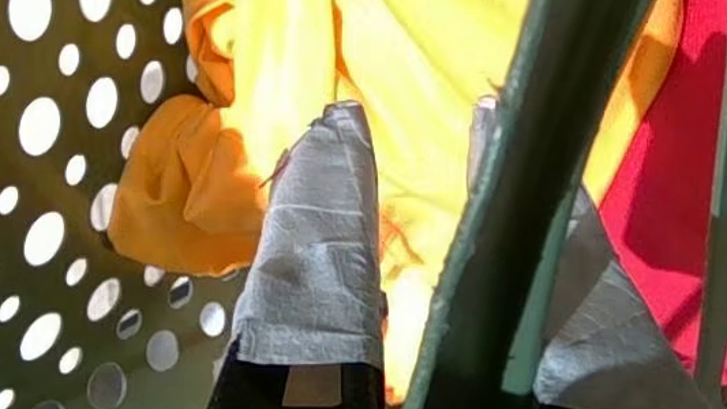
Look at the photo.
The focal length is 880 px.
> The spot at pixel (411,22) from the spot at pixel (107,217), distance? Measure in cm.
10.6
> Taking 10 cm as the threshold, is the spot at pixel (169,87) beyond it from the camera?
yes
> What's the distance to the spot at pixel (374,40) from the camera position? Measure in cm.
25.4
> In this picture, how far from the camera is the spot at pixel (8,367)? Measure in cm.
24.3
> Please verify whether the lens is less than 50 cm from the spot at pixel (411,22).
yes
